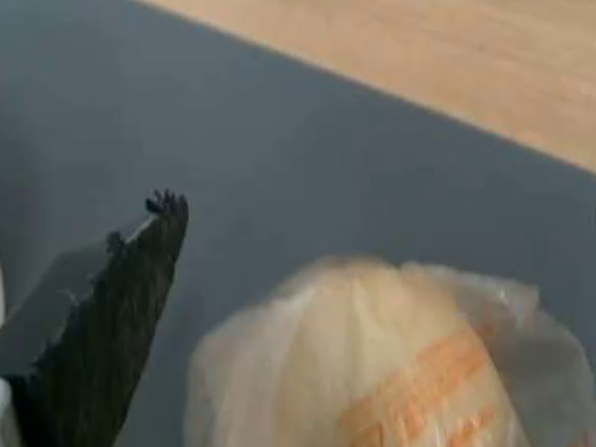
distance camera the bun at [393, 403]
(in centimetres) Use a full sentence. Relative to the camera, the bun at [393, 403] sits at a depth of 10.6cm.
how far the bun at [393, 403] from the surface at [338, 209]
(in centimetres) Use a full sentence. The segment joining the bun at [393, 403] and the surface at [338, 209] has a length of 9.8cm.
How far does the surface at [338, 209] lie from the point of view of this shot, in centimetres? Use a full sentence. The surface at [338, 209] lies at roughly 19.8cm from the camera.
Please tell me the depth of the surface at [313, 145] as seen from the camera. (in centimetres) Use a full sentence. The z-distance from the camera to the surface at [313, 145] is 21.9cm.
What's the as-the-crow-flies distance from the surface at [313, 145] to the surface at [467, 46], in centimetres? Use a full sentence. The segment joining the surface at [313, 145] and the surface at [467, 46] has a length of 9.4cm.
